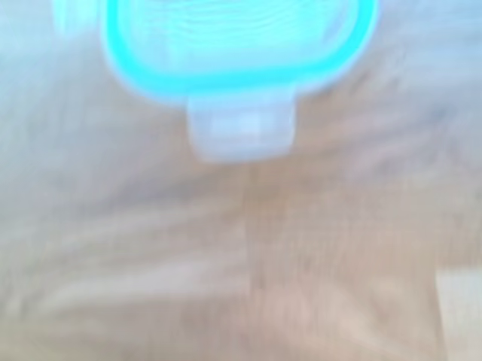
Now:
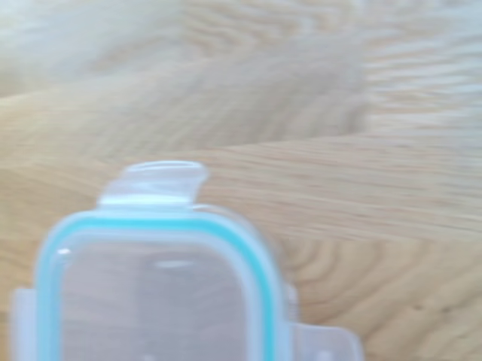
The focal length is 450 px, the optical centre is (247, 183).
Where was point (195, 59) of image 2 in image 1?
out of view
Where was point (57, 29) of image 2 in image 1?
out of view
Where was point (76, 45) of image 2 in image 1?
out of view
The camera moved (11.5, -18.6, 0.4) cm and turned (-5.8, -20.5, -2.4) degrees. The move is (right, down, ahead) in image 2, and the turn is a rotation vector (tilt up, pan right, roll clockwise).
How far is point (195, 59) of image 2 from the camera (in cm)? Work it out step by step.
Same point in image 1: out of view, so can't triangulate
Depth ≈ 25.7 cm
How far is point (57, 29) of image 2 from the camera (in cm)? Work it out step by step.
Same point in image 1: out of view, so can't triangulate
Depth ≈ 30.4 cm
